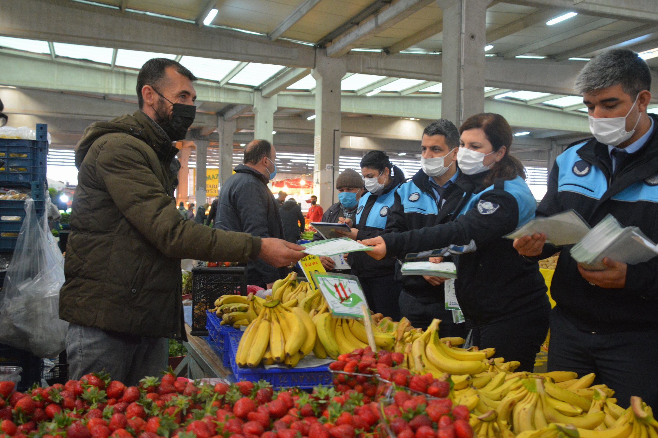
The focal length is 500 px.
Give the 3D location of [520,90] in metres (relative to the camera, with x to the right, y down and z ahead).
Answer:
(4.86, -3.29, 12.70)

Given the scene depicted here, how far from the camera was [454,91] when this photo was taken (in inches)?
282

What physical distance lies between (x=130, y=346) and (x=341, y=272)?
255 cm

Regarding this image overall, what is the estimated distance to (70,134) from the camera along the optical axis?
20.6 meters

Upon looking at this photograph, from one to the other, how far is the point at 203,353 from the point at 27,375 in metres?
1.84

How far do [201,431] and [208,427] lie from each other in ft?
0.09

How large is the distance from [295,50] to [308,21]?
1.28m

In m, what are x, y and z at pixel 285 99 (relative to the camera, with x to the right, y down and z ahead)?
(-1.45, -3.98, 16.72)

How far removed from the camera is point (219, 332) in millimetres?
2287

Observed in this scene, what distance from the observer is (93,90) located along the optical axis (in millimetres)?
14500

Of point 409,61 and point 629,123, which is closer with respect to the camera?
point 629,123

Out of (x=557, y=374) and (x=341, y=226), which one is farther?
(x=341, y=226)

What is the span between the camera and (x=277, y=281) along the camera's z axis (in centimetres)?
283

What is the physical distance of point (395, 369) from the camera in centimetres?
137

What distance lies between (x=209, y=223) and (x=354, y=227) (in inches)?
83.1

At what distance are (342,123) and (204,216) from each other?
877cm

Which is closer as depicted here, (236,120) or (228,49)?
(228,49)

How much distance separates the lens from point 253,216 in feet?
11.5

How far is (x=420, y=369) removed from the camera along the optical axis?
154 centimetres

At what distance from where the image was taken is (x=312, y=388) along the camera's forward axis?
1854 mm

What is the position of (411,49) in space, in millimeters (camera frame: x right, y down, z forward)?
(1968, -4048, 11959)

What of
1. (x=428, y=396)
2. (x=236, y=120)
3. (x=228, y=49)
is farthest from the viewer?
(x=236, y=120)

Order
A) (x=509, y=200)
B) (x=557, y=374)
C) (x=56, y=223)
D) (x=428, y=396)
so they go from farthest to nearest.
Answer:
1. (x=56, y=223)
2. (x=509, y=200)
3. (x=557, y=374)
4. (x=428, y=396)
